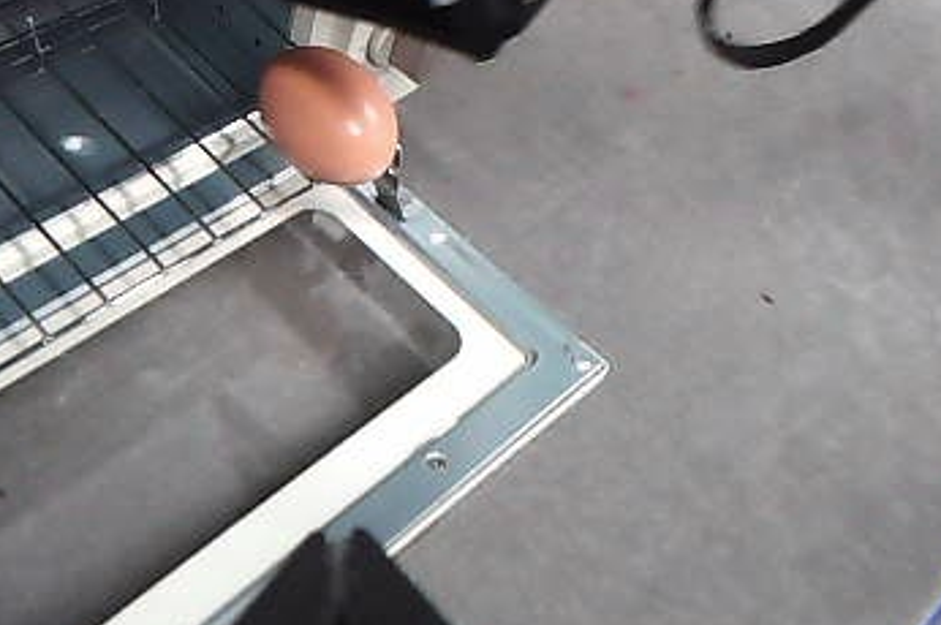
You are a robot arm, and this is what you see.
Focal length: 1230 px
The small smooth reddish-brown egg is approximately 4.2 cm in width.
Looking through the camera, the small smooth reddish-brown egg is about 41.5 cm away.
